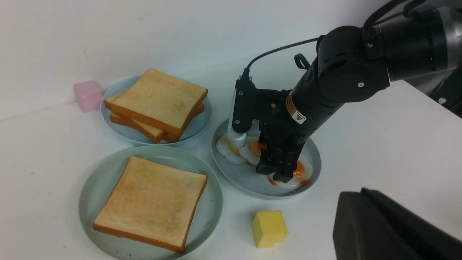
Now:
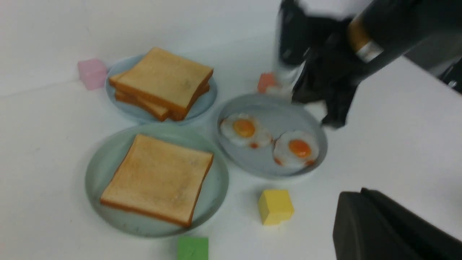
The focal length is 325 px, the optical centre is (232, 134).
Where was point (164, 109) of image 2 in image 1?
[158, 131]
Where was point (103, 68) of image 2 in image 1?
[99, 90]
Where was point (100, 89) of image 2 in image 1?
[96, 111]
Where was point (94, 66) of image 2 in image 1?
[89, 89]
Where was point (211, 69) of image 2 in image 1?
[206, 90]
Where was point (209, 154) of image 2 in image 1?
[203, 175]
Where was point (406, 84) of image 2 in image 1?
[399, 100]
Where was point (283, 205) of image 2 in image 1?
[277, 227]
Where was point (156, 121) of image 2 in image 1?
[151, 143]
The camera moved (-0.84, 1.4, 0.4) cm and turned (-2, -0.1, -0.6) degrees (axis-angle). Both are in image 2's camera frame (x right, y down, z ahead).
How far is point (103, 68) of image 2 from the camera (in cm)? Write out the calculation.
In image 1: (99, 90)
Lens distortion: small
Corrected for the turn = (99, 90) rotated by (2, 0.1, 0.6) degrees = (99, 77)
Disparity in y = 77 - 68 = 9 px, too small to triangulate
Estimated depth ≈ 54.0 cm
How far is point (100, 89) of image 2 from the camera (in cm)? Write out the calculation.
In image 1: (96, 111)
Lens distortion: small
Corrected for the turn = (96, 111) rotated by (2, 0.1, 0.6) degrees = (97, 98)
Disparity in y = 98 - 89 = 9 px, too small to triangulate
Estimated depth ≈ 55.4 cm
